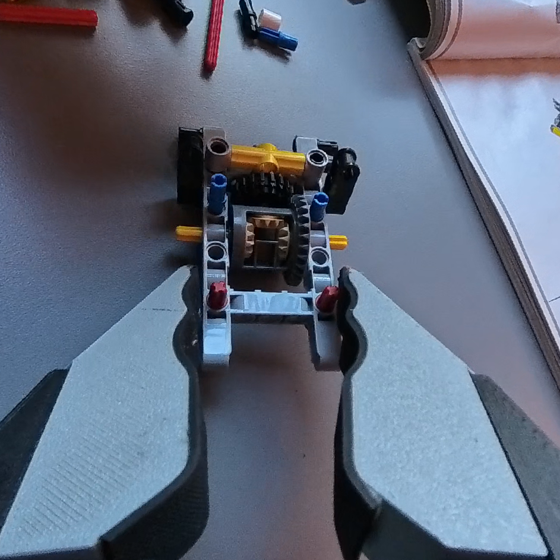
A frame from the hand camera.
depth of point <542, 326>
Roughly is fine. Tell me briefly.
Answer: Roughly 21 centimeters from the viewpoint.
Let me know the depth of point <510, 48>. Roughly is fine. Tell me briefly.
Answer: It's about 25 centimeters away.
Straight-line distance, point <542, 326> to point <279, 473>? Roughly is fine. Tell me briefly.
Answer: Roughly 14 centimeters.
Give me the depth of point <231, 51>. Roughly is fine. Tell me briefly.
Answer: About 19 centimeters.
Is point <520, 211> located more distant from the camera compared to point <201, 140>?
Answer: Yep.
